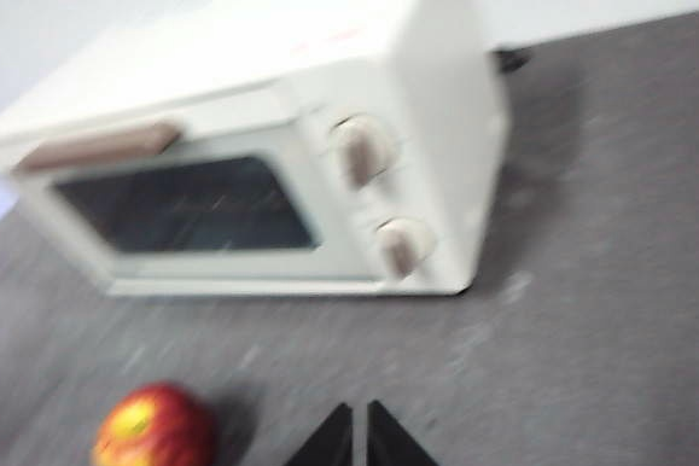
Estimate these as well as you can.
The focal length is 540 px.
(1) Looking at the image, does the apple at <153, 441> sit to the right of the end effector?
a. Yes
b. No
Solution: b
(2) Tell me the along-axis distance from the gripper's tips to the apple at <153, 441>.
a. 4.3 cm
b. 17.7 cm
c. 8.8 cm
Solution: b
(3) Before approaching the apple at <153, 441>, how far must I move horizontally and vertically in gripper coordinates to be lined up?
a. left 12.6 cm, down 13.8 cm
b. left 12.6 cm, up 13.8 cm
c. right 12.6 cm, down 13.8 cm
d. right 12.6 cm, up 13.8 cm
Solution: a
